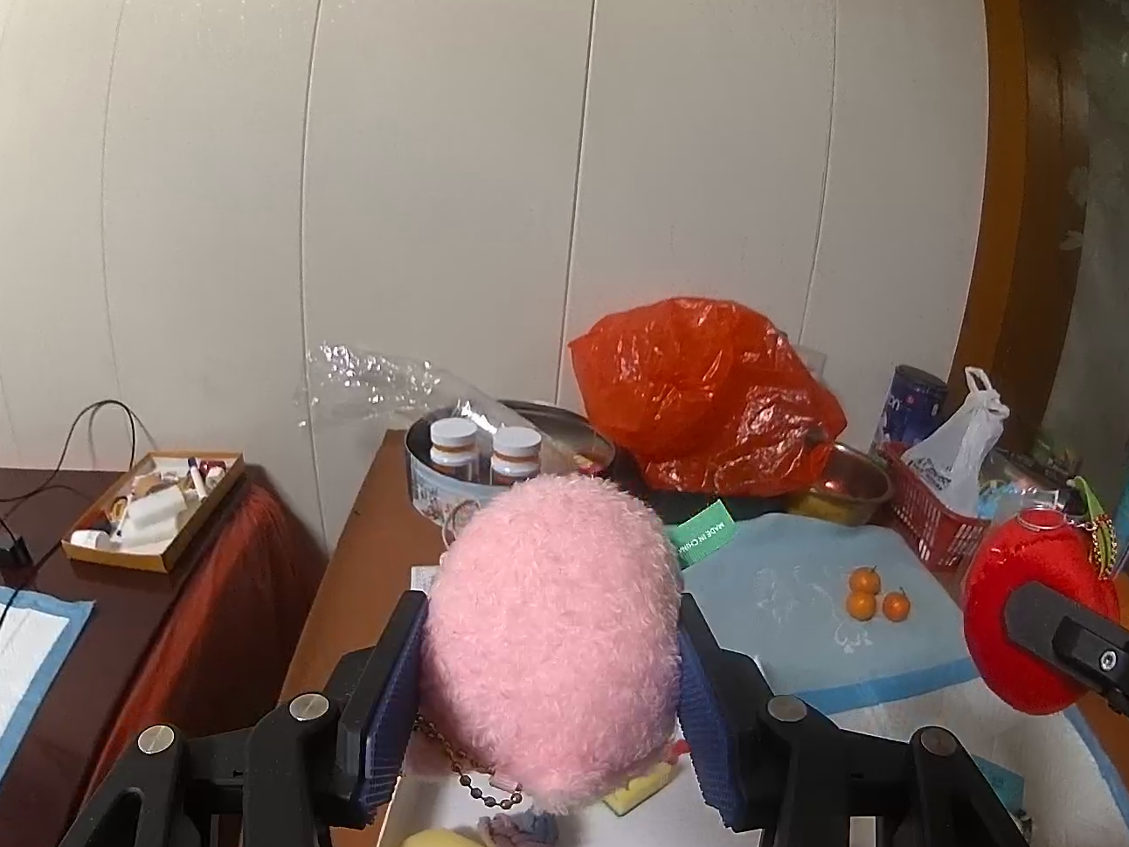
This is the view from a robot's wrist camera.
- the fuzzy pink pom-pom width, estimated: 2 inches
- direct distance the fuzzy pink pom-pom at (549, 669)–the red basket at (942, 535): 27 inches
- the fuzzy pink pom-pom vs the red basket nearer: the fuzzy pink pom-pom
